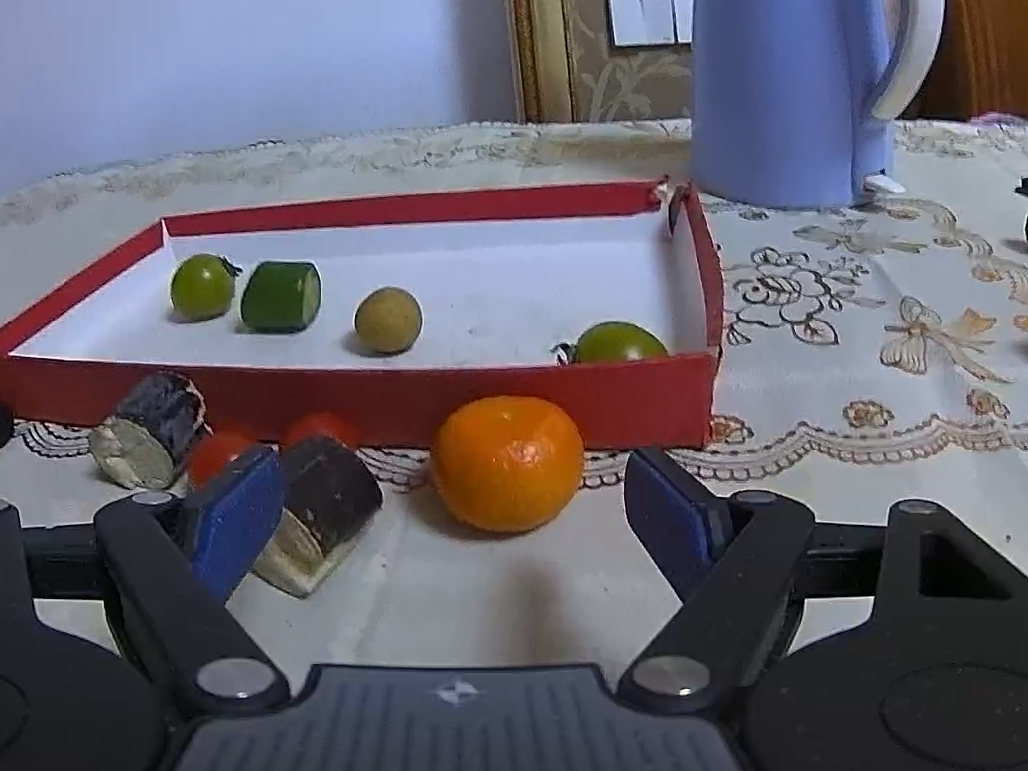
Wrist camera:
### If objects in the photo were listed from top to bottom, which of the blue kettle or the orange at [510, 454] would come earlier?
The blue kettle.

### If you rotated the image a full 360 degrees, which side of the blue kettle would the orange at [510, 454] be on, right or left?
Left.

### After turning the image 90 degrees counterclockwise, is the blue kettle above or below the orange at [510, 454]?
Above.

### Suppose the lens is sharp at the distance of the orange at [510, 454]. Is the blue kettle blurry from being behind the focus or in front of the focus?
Behind the focus.

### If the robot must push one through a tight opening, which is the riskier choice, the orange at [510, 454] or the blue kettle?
The blue kettle.

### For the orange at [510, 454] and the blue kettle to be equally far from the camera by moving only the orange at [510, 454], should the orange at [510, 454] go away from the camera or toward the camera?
Away from the camera.

